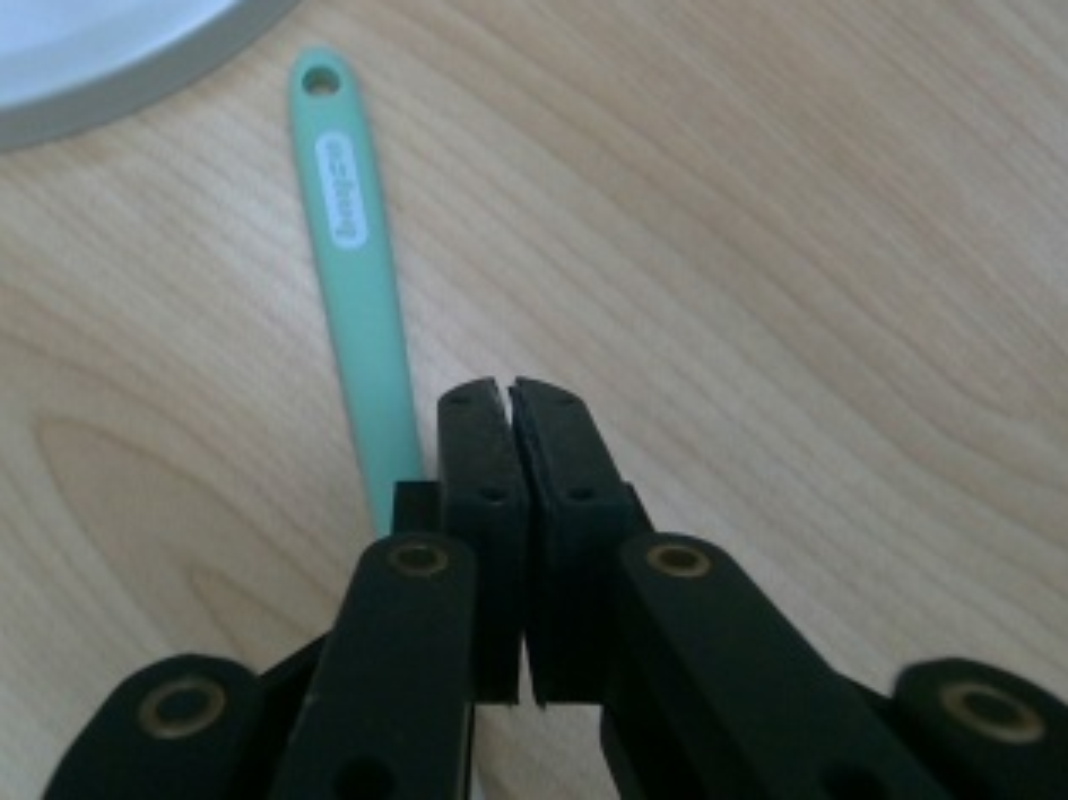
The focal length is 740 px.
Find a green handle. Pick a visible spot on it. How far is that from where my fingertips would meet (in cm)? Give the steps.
Where the fingertips would meet: at (501, 435), depth ≈ 11.2 cm
Green handle: at (330, 144), depth ≈ 14.4 cm
Forward = object depth - fingertip depth = 14.4 - 11.2 = 3.2 cm
Right of the fingertips ≈ -3.1 cm
Down from the fingertips ≈ -5.5 cm
Straight-line distance = √(forward² + right² + down²) = √(3.2² + (-3.1)² + (-5.5)²) = 7.1 cm
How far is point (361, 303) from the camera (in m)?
0.139
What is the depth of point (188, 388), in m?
0.139
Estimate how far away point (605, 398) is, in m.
0.144
